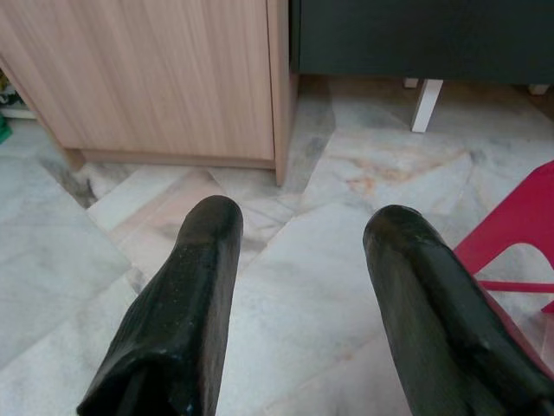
The photo places the point at (93, 169) at a depth of 95.4 cm.
Measured point to point, the point at (487, 176) and the point at (252, 402) are 79.3 cm apart.
A string stretched from the point at (428, 140) to the point at (308, 253) would measure 52.5 cm.
The straight-line distance between the point at (93, 169) and the point at (415, 121) is 91.4 cm.
Measured from the camera, the point at (428, 140) is 101.4 cm away.
Relative to the camera, the point at (487, 176) sits at a depth of 92.1 cm.
Along the camera's viewing axis, the point at (252, 402) is 59.4 cm out.
